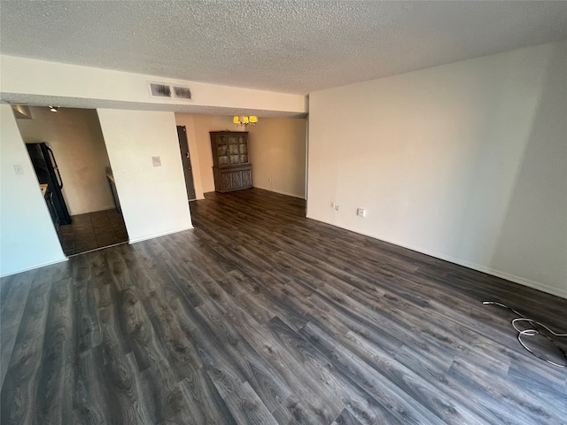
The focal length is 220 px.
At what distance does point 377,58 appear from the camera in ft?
7.72

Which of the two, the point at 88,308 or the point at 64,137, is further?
the point at 64,137

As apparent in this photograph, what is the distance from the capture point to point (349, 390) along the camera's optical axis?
1.47m

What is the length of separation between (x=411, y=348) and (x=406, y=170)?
2.28m

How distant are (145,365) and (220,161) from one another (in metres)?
6.04

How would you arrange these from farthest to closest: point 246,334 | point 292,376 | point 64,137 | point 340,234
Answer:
1. point 64,137
2. point 340,234
3. point 246,334
4. point 292,376

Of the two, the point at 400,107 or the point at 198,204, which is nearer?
the point at 400,107

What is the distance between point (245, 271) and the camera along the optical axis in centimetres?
285

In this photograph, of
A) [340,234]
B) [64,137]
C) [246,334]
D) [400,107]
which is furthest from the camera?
[64,137]

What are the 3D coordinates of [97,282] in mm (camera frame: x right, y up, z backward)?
(-2232, -832, -2688)

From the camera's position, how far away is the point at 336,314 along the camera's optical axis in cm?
212

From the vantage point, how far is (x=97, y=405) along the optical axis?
1.41 m

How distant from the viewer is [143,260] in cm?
315

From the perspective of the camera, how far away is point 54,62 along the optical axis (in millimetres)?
2242

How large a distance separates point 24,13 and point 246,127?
6.46 m

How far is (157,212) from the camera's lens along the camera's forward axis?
153 inches

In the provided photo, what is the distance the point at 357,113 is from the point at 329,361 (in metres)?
3.32

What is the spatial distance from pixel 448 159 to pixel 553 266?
147 centimetres

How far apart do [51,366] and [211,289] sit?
1.27 m

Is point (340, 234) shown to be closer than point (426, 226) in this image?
No

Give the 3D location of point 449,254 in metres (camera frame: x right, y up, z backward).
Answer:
(2.20, -0.56, -2.97)

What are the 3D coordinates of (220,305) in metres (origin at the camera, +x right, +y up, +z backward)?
(-0.64, -0.93, -2.26)

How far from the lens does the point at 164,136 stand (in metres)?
3.67
